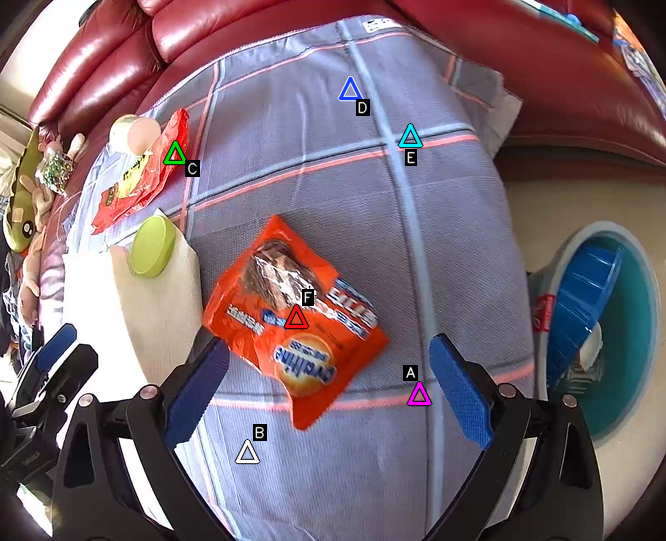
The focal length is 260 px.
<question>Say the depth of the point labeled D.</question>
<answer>6.8 inches</answer>
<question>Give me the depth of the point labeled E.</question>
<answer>5.9 inches</answer>
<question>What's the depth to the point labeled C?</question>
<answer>7.1 inches</answer>
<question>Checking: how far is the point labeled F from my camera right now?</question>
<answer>5.0 inches</answer>
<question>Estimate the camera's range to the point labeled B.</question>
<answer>5.4 inches</answer>
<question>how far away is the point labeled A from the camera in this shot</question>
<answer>4.7 inches</answer>
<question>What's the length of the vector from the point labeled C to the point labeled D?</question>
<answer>6.3 inches</answer>
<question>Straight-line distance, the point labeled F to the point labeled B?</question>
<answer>4.3 inches</answer>
